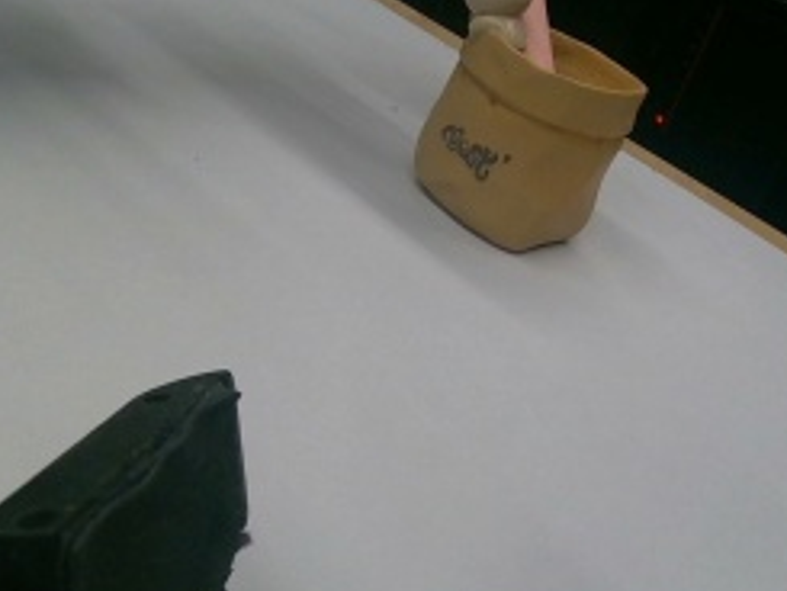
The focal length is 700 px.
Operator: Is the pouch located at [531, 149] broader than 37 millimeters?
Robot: Yes.
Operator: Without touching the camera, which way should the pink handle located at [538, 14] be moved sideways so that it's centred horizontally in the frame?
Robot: Left.
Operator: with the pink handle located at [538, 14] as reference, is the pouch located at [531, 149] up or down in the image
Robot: Down.
